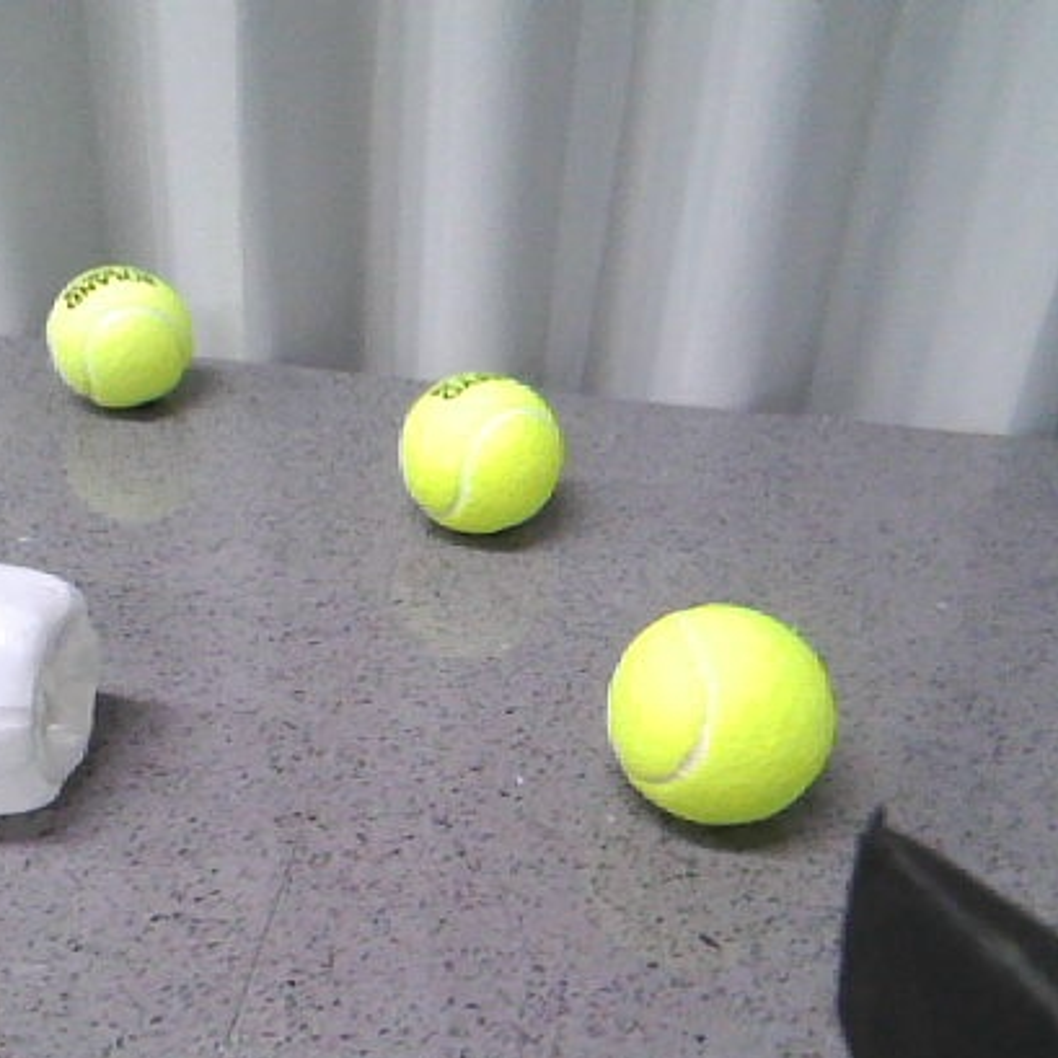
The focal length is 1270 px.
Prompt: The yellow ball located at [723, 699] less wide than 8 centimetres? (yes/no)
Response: yes

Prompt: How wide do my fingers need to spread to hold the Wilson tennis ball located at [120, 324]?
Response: roughly 6.8 centimetres

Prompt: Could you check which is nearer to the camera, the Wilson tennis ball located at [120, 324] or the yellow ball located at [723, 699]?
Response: the yellow ball

